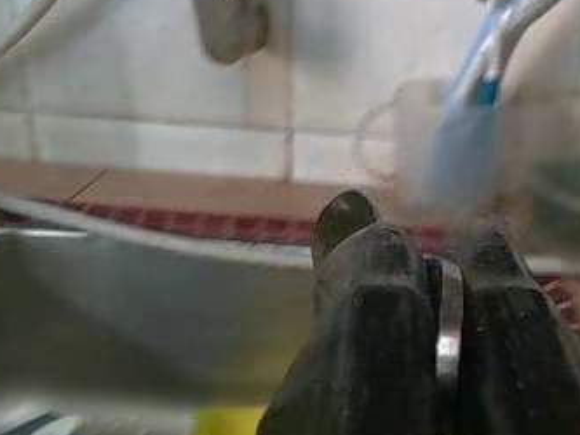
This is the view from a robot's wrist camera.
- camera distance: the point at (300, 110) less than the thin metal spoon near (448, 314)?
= No
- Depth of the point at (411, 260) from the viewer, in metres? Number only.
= 0.083
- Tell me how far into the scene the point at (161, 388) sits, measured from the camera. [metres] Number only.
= 0.474
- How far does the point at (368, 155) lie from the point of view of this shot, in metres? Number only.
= 0.481
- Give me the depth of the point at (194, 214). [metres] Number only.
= 0.452
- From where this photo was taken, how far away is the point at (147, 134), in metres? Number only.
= 0.506
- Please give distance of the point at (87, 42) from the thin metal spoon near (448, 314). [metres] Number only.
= 0.458
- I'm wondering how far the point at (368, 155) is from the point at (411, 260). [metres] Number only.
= 0.403
